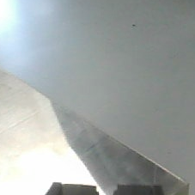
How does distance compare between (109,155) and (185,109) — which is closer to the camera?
(109,155)

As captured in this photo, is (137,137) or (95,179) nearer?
(95,179)

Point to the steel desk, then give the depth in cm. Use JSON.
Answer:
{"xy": [2, 118], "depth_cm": 36.4}

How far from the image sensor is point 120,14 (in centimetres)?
234.0

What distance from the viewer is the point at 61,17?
2379 mm

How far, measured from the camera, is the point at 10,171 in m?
0.311

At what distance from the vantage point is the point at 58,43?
2124 millimetres

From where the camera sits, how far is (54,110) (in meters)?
0.374

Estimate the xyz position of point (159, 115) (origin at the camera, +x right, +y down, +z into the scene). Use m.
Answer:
(0.229, 0.067, 1.585)

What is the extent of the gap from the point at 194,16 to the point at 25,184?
2081mm

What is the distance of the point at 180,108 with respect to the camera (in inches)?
63.40

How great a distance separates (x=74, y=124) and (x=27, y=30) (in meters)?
1.985

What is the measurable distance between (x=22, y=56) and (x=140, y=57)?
55.8 cm

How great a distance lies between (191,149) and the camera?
1415 millimetres

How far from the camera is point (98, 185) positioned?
0.294m

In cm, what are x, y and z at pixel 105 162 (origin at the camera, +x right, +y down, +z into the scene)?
(0.6, 4.9, 31.7)

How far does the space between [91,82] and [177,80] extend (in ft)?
1.173
